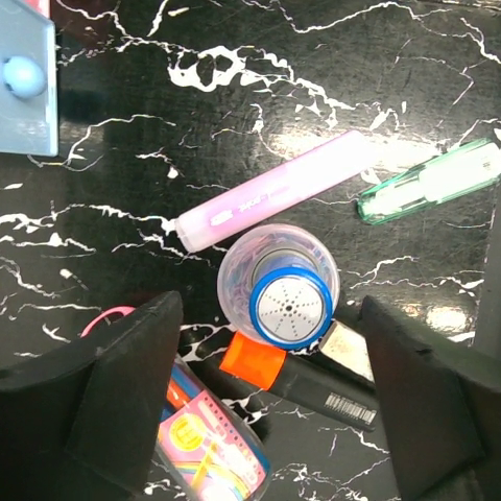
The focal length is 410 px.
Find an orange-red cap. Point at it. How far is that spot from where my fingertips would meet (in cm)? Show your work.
Where the fingertips would meet: pixel (271, 307), depth ≈ 14.9 cm
Orange-red cap: pixel (256, 362), depth ≈ 24.0 cm
Forward = object depth − fingertip depth = 24.0 − 14.9 = 9.1 cm
Right of the fingertips ≈ -1.0 cm
Down from the fingertips ≈ 4.5 cm
Straight-line distance = √(forward² + right² + down²) = √(9.1² + (-1.0)² + 4.5²) = 10.2 cm
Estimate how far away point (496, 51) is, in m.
0.236
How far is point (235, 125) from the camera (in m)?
0.238
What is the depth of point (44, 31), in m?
0.220
